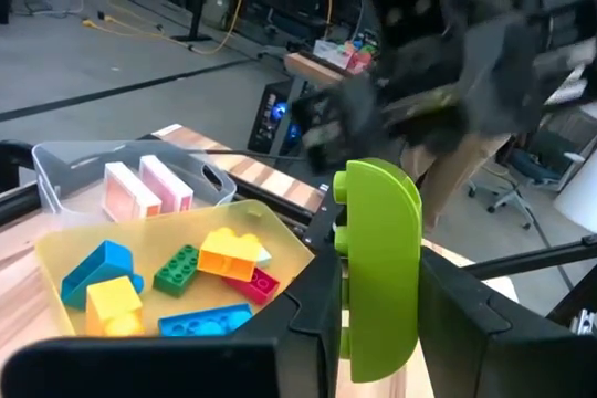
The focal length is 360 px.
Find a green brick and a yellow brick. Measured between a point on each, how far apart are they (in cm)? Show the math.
Green brick: at (174, 276), depth: about 39.5 cm
Yellow brick: at (113, 297), depth: about 30.2 cm
Gap across the image: about 0.8 cm
Depth gap = 39.5 - 30.2 = 9.3 cm
Distance = sqrt(gap across the image^2 + depth gap^2) = sqrt(0.8^2 + 9.3^2) = 9.3 cm
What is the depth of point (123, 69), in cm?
270.8
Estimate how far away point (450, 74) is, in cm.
20.6
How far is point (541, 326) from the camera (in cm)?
6.0
